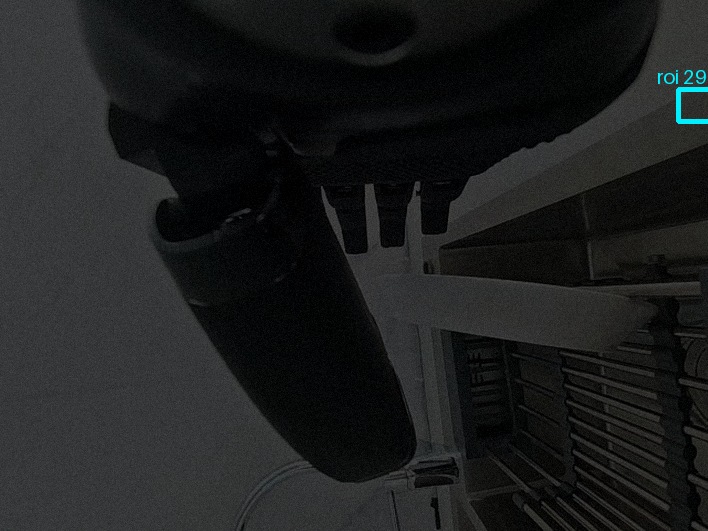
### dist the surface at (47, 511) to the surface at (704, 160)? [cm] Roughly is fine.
The segment joining the surface at (47, 511) and the surface at (704, 160) has a length of 79 cm.

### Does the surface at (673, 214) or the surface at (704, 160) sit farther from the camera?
Of the surface at (673, 214) and the surface at (704, 160), the more distant from the viewpoint is the surface at (673, 214).

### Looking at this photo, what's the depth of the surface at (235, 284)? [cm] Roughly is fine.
The surface at (235, 284) sits 6 cm from the camera.

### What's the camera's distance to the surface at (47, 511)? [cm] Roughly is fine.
The surface at (47, 511) appears at a camera distance of 48 cm.

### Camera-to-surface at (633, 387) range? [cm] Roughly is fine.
The surface at (633, 387) lies at roughly 22 cm from the camera.

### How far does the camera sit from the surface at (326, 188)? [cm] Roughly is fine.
The surface at (326, 188) is at a depth of 12 cm.

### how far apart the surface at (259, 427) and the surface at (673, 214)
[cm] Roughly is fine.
The vector from the surface at (259, 427) to the surface at (673, 214) has a length of 55 cm.

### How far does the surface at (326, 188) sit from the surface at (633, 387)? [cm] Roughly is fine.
Taking depth into account, the surface at (633, 387) and the surface at (326, 188) are 25 cm apart.

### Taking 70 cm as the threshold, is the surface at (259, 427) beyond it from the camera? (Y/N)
N.

